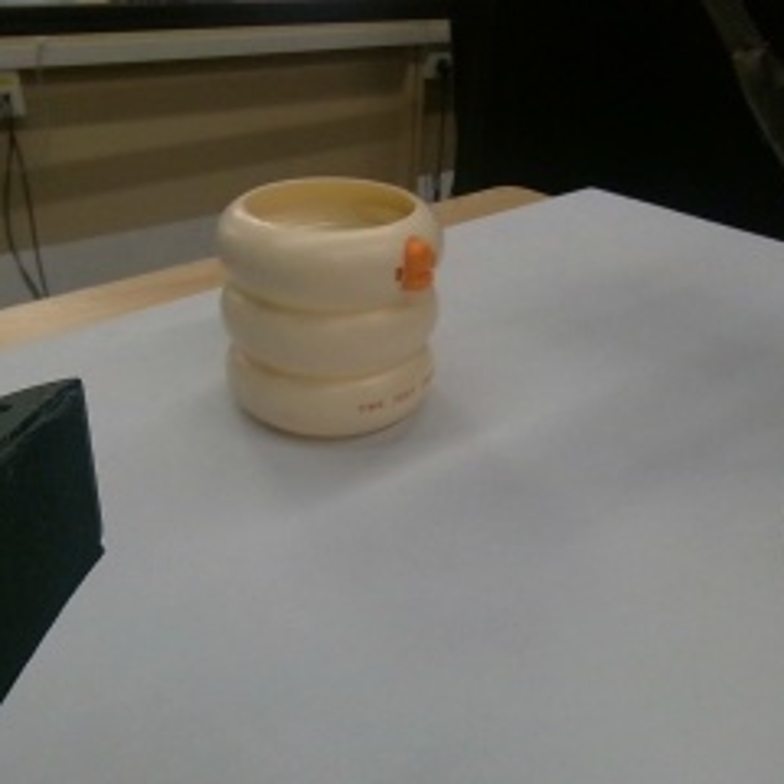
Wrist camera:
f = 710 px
A gripper closing on the pot located at (x=331, y=302) needs an opening of about 3.8 in.
The camera is separated from the pot located at (x=331, y=302) by 11.5 in.
